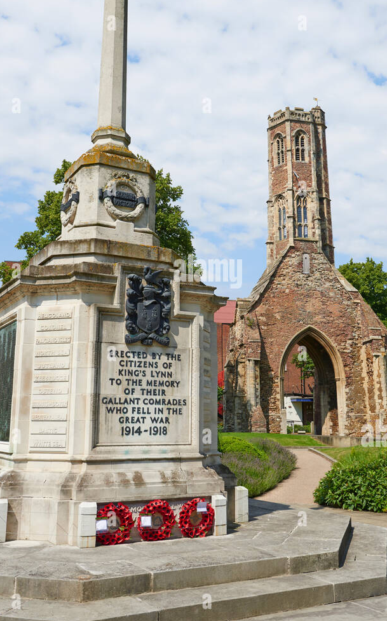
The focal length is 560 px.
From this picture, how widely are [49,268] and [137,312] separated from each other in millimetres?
1294

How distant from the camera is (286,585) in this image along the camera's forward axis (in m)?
5.38

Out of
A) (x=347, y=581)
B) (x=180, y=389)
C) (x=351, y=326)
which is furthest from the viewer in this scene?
(x=351, y=326)

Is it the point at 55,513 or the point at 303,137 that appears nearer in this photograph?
the point at 55,513

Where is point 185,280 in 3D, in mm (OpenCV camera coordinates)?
(-118, -434, 8117)

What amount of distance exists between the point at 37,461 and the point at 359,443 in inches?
1141

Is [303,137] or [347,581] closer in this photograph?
[347,581]

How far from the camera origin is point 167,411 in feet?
24.9

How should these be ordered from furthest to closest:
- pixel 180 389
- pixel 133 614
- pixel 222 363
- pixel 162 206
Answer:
pixel 222 363
pixel 162 206
pixel 180 389
pixel 133 614

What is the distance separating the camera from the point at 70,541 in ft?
21.3

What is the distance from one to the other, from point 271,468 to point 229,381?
56.6 feet

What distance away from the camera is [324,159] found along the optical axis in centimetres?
5105

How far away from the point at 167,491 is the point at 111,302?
2.52 meters

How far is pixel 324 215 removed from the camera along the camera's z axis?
1936 inches

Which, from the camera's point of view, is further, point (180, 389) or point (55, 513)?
point (180, 389)

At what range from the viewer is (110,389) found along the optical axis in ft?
23.7

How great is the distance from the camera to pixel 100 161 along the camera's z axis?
837cm

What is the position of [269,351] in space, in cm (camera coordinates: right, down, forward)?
(476, 253, 3494)

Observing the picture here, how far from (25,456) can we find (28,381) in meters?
0.95

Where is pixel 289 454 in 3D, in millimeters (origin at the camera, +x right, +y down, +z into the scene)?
(3843, 5763, 22447)

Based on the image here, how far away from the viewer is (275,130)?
5137 cm

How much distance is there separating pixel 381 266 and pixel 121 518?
4254cm

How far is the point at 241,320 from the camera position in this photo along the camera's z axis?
115 ft
